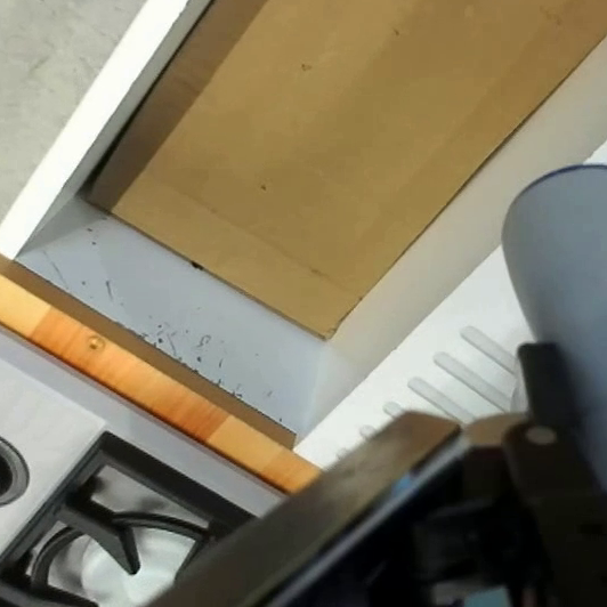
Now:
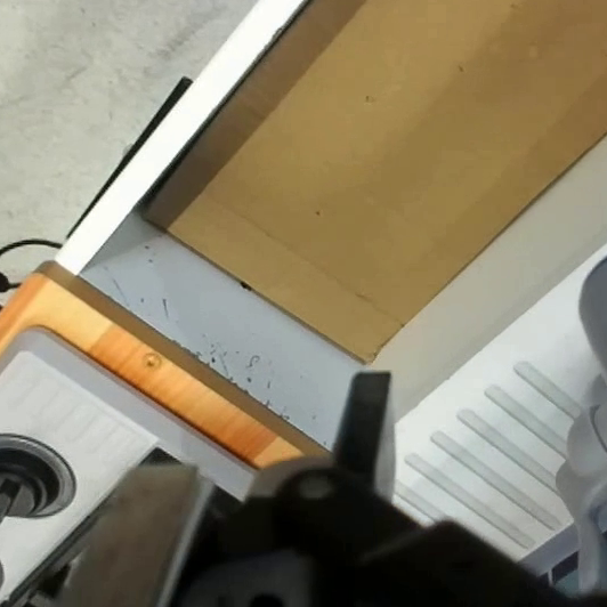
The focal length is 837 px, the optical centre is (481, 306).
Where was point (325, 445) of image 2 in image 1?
[282, 422]
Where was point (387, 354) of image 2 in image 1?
[344, 329]
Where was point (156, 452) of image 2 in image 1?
[106, 435]
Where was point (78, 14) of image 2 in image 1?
[36, 2]
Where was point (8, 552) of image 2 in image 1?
out of view
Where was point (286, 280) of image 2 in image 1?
[238, 257]
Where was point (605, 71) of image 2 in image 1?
[545, 27]
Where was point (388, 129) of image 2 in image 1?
[327, 98]
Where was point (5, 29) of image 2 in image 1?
out of view
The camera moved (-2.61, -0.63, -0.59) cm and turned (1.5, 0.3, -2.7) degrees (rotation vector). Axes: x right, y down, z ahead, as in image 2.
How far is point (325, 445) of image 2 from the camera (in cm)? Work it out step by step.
Same point in image 1: (282, 422)
Lens distortion: small
Without the rotation = (282, 422) rotated by (-1.5, -0.3, 2.7) degrees = (271, 435)
Shift in x = 271 - 325 = -54 px
Pixels from centre = 271 - 481 = -210 px
Depth = (focal length * move right - pixels from centre * move ahead) / shift = (837 * (-2.61) - (-210) * (-0.59)) / (-54) = (-2184.57 - 123.9) / (-54) = -2308.47 / (-54) = 42.7 cm
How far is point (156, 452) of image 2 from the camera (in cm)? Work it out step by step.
Same point in image 1: (106, 435)
Lens distortion: small
Without the rotation = (106, 435) rotated by (-1.5, -0.3, 2.7) degrees = (93, 440)
Shift in x = 93 - 156 = -63 px
Pixels from centre = 93 - 481 = -388 px
Depth = (focal length * move right - pixels from centre * move ahead) / shift = (837 * (-2.61) - (-388) * (-0.59)) / (-63) = (-2184.57 - 228.92) / (-63) = -2413.49 / (-63) = 38.3 cm
